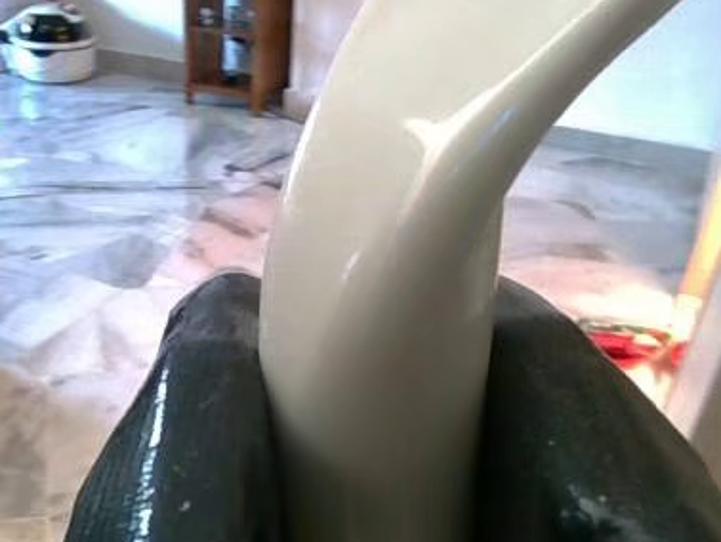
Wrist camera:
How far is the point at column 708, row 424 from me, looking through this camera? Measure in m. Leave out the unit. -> 0.838
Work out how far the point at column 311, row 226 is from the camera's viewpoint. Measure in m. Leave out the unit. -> 0.066
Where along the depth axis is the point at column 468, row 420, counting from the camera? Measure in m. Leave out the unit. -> 0.069
